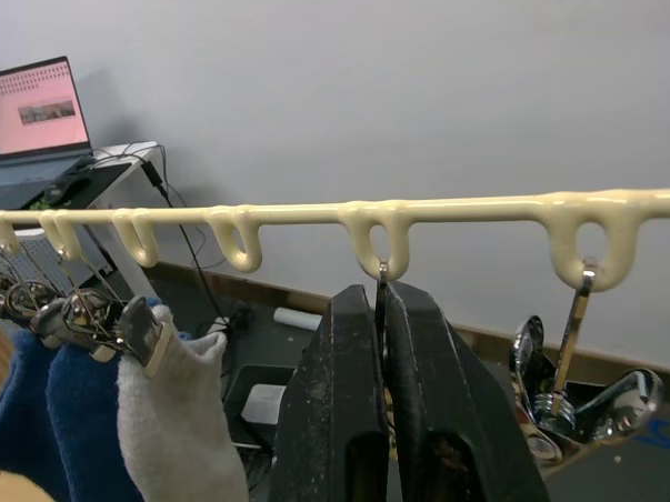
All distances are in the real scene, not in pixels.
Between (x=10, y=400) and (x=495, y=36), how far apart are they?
0.765 meters

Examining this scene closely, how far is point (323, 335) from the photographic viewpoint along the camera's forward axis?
7.7 centimetres

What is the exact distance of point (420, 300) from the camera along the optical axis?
8.7 centimetres

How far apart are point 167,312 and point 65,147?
1099 millimetres

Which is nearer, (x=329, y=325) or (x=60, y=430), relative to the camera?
(x=329, y=325)

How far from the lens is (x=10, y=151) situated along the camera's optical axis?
1109 millimetres

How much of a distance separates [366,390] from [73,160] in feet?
3.876

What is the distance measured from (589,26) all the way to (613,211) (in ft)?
2.332

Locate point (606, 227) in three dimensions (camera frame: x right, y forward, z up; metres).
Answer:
(0.058, 0.091, 0.005)

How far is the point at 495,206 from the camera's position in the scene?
3.84 inches

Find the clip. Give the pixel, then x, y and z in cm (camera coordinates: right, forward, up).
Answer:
[380,278], at (1.1, 10.4, -0.7)

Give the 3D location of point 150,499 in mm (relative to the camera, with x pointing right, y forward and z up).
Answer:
(-73, 171, -98)

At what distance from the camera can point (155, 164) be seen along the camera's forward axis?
1.063 metres

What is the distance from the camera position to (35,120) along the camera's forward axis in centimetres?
106.7

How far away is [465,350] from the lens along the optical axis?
7.3 centimetres

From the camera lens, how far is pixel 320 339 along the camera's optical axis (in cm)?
7.7

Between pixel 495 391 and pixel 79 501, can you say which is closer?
pixel 495 391

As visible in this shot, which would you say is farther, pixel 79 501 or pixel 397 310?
pixel 79 501
